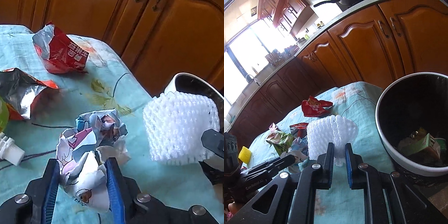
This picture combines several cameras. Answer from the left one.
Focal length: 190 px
How much extra distance from the camera does the red snack bag at (62, 52) have compared with the foil-lined wrapper at (23, 94)? Answer: 1.4 inches.
Depth estimate for the spot at pixel (60, 23), please. Answer: 29.1 inches.
Any idea how far the foil-lined wrapper at (23, 94) is from the red snack bag at (62, 52)? Answer: 2.7 inches.
Give me the range from the camera to the spot at pixel (157, 2). Answer: 23.1 inches.
Let me know the depth of the spot at pixel (66, 126). Answer: 7.3 inches.
